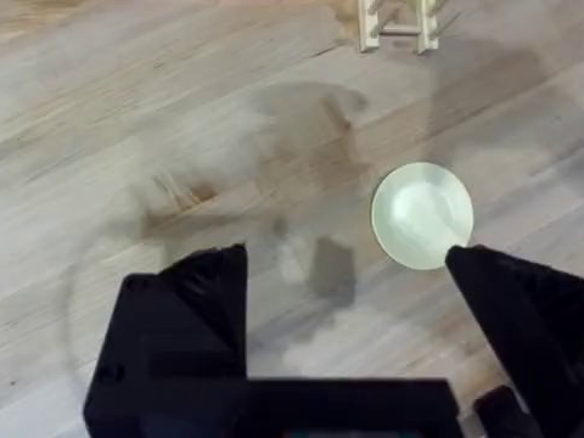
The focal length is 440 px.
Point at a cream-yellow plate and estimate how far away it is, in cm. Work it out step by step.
Pixel: (422, 205)
Edges: (383, 249), (459, 180)
Apparent size = sqrt((459 - 383)^2 + (249 - 180)^2) = 103 px
Real size: about 11.4 cm
Depth = focal length * real size / apparent size = 440 * 11.4 / 103 = 48.7 cm
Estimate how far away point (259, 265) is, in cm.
45.4
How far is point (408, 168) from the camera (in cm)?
47.7
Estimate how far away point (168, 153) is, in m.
0.451
